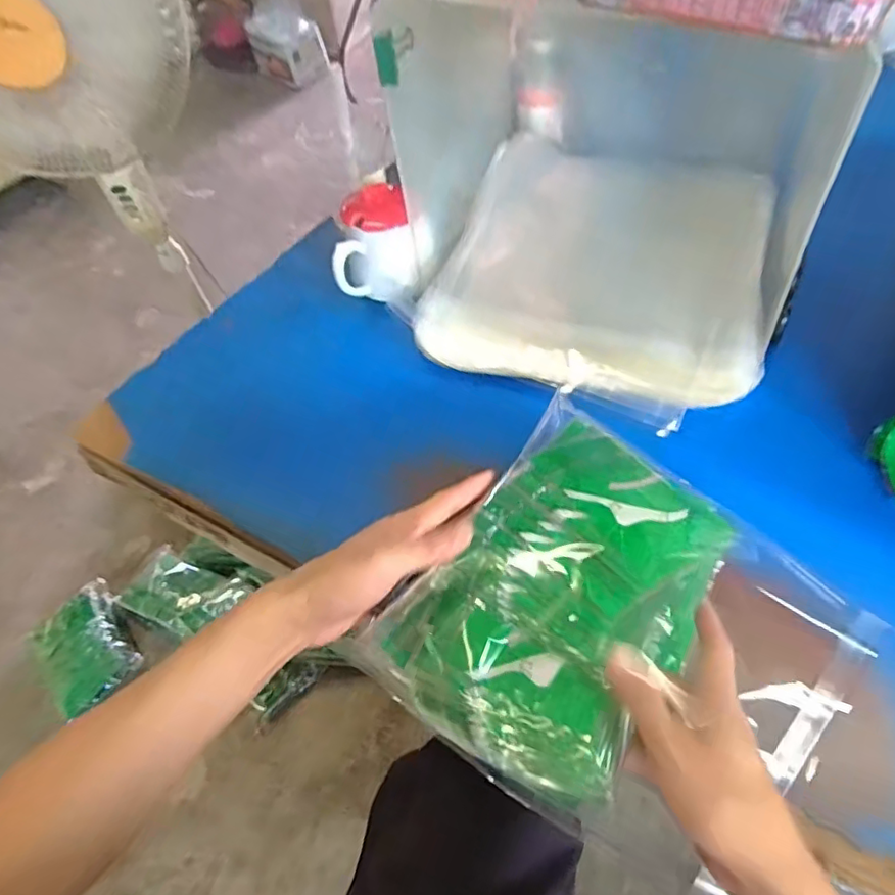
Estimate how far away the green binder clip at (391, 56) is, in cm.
48.9
